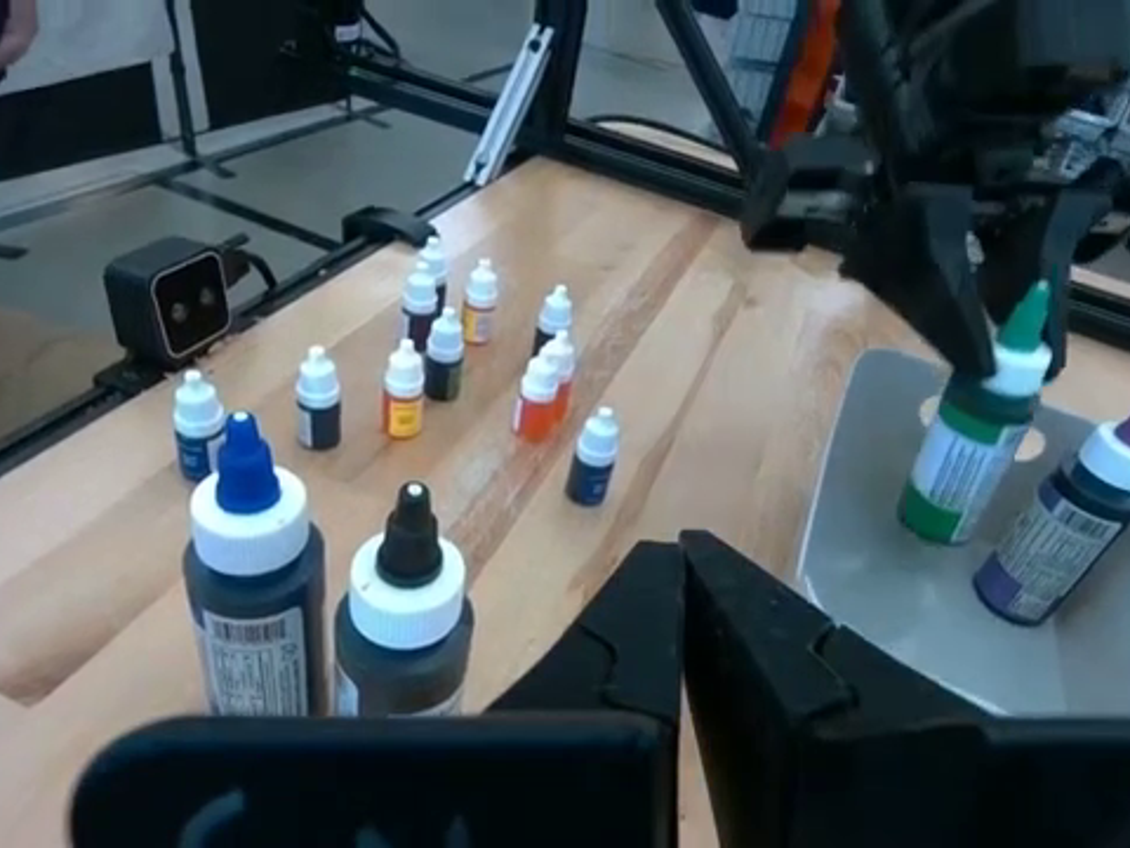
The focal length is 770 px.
**Would you say the blue-tipped bottle near column 253, row 561 or the green-tipped bottle near column 985, row 415 is farther from the camera?**
the green-tipped bottle

**The green-tipped bottle near column 985, row 415 — how long is it? In mm, please. No need to be exact.**
115 mm

**What depth would a depth sensor at the camera report for the purple-tipped bottle near column 1088, row 502? In mm, please. No need to be exact.**
300 mm

**Is the green-tipped bottle near column 985, row 415 more than 20 mm in width?**
yep

**Give me the direct distance from the blue-tipped bottle near column 253, row 561 to the green-tipped bottle near column 985, row 415. In mm, please. No need to be exact.**
257 mm

